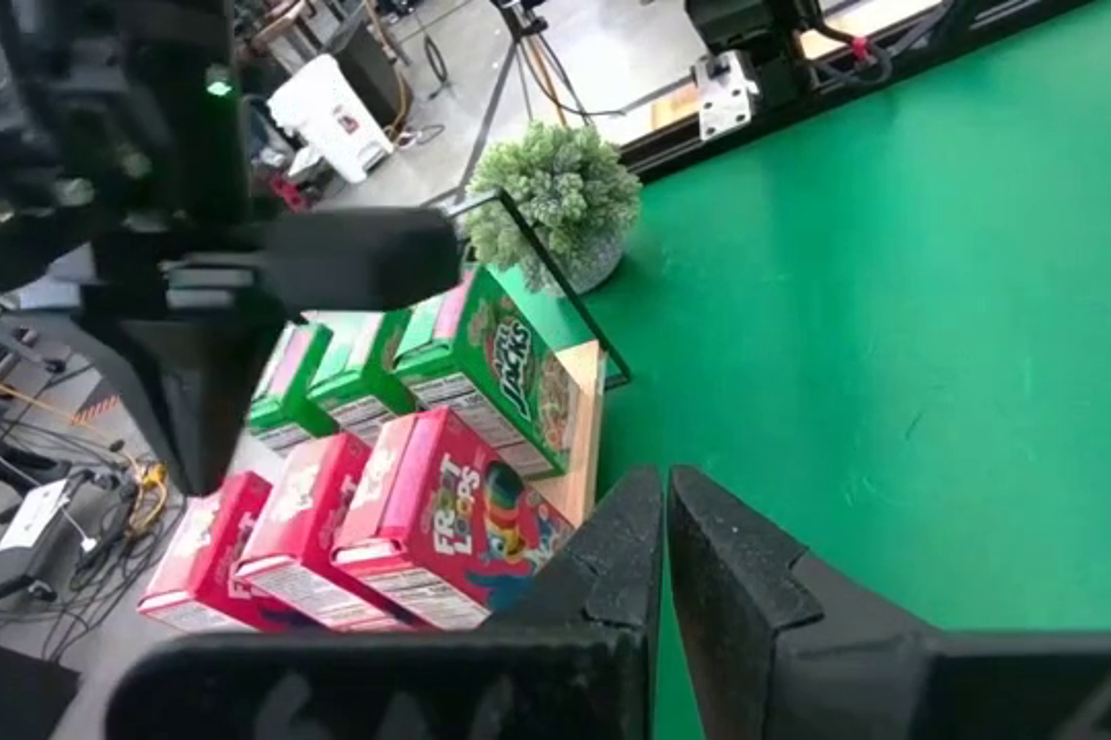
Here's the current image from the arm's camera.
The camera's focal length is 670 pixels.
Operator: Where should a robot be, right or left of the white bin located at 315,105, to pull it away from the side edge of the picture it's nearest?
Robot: right
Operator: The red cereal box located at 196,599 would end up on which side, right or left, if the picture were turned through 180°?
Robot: right
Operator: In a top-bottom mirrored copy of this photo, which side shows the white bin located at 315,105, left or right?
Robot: left
